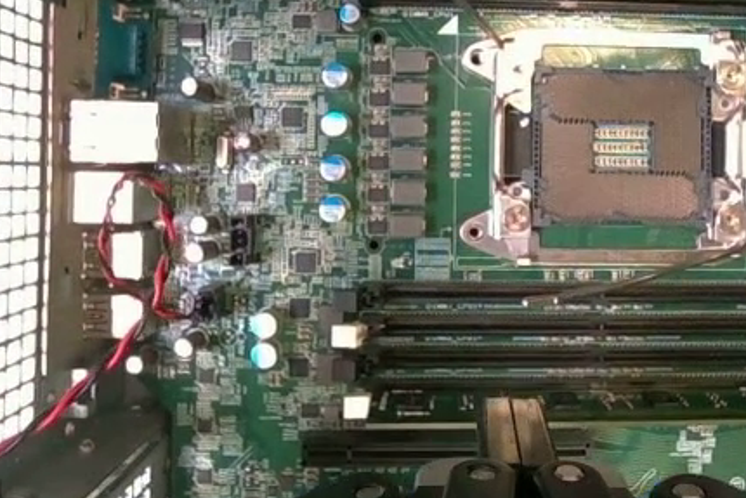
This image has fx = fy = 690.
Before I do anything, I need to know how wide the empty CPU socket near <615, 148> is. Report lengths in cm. 5.8
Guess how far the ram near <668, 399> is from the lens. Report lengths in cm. 20.8
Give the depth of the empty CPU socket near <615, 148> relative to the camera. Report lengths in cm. 22.4
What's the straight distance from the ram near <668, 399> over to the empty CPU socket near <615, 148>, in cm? 8.0
